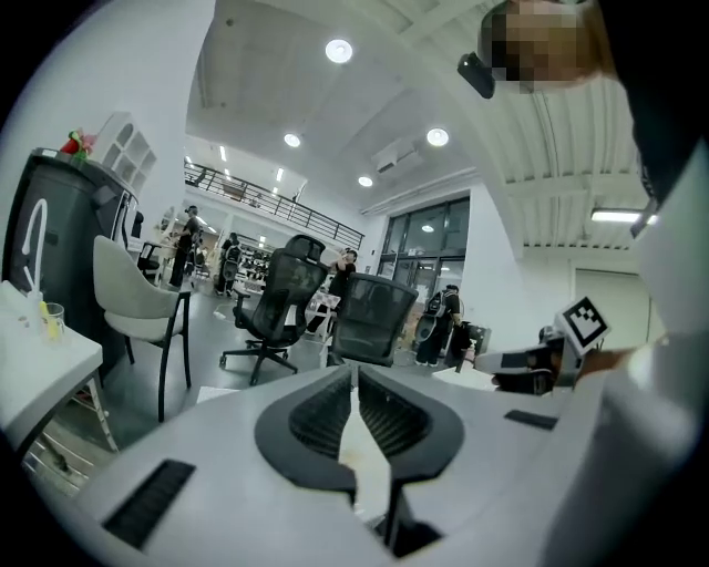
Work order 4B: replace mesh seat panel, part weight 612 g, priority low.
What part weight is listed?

612 g

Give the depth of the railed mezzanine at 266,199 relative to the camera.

about 17.3 ft

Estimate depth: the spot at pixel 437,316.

about 8.7 ft

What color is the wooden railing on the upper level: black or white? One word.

Black, though it looks like metal rather than wood.

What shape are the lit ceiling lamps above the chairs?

Round

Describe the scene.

A wide fisheye view shows a bright indoor workspace with white walls, several chairs and people standing in the background. A gripper with dark jaws is in the foreground, and a person leans in from the upper right. An upper level with a railing is visible at the back.

